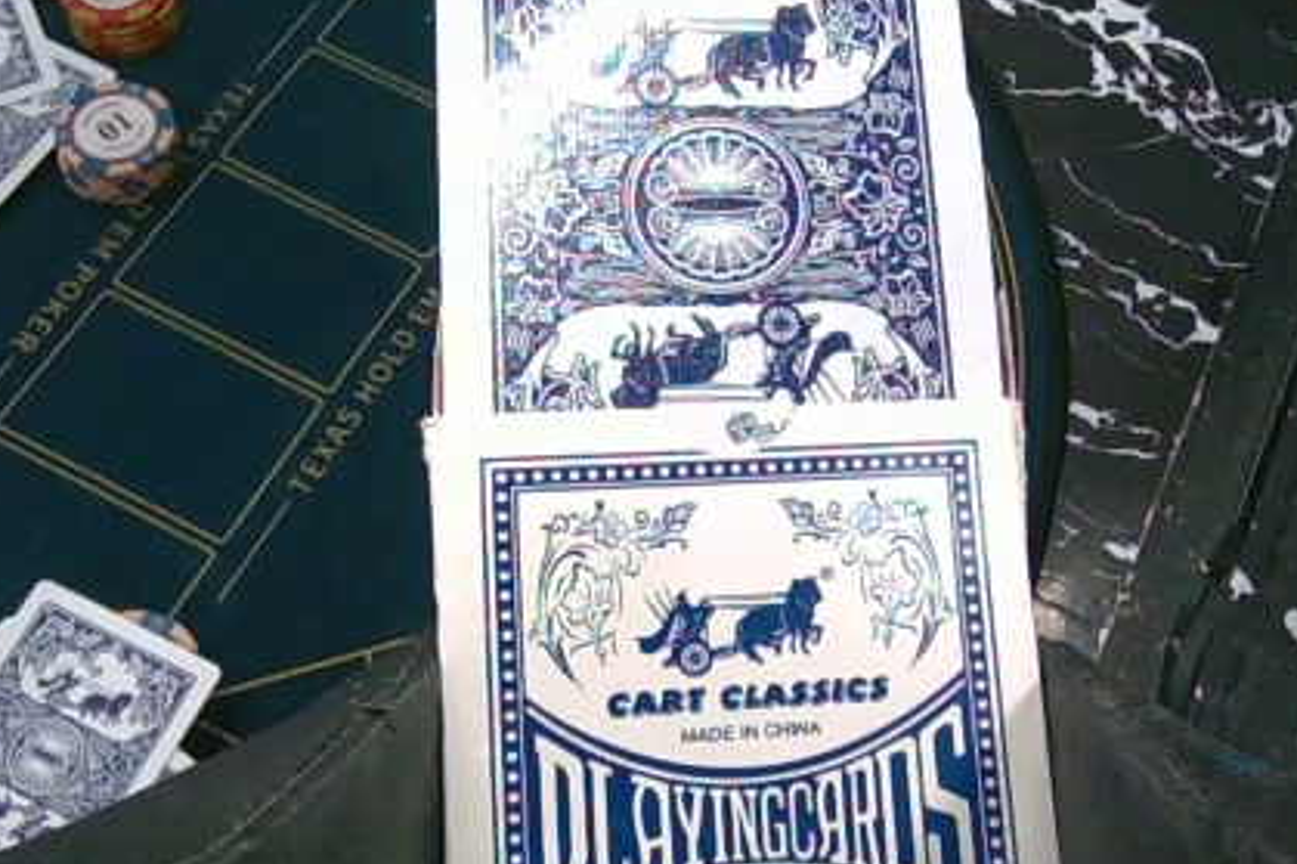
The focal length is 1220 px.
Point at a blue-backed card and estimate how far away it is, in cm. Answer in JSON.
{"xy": [713, 178], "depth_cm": 14.2}
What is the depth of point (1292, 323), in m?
0.500
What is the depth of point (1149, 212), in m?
0.507
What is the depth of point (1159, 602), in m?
0.450
